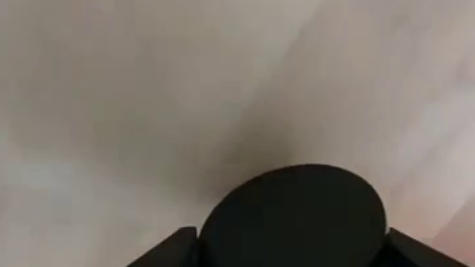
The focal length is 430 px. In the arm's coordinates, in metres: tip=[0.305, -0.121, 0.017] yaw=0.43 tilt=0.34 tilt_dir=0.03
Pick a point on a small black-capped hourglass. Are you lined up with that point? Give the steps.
Small black-capped hourglass: pixel (293, 242)
Spot straight below the gripper: (286, 243)
Offset right in the image ≈ -0.002 m
Offset up in the image ≈ 0.007 m
Image right, in the arm's axes = (cos(yaw), sin(yaw)) = (cos(0.43), sin(0.43)) = (0.909, 0.417)
Image up, in the arm's axes = (-sin(yaw), cos(yaw)) = (-0.417, 0.909)
Move = offset right * image right + offset up * image up = -0.002 * (0.909, 0.417) + 0.007 * (-0.417, 0.909) = (-0.005, 0.006) m
Goal = tip + move = (0.305, -0.121) + (-0.005, 0.006) = (0.300, -0.115) m
Length of the move = sqrt((-0.005)^2 + 0.006^2) = 0.008 m
Lined up (within 0.02 m)? 0.008 < 0.02, so yes
